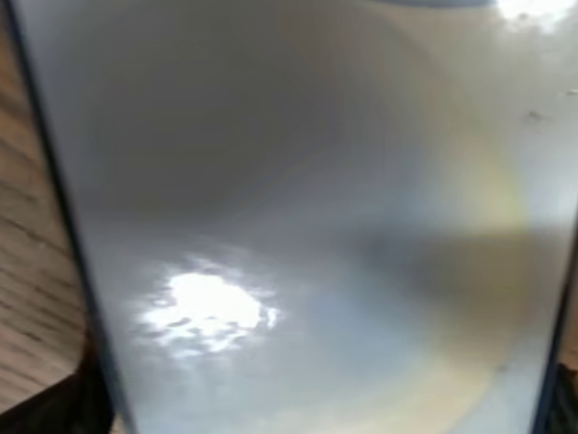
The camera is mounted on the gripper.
Along the viewing direction, how far away is the phone at (325, 98), in cm?
Around 7.0 centimeters.

If the end effector should aim straight at the phone at (325, 98), what in-plane move is needed, in cm?
The offset is 0.0 centimeters right and 5.6 centimeters up.

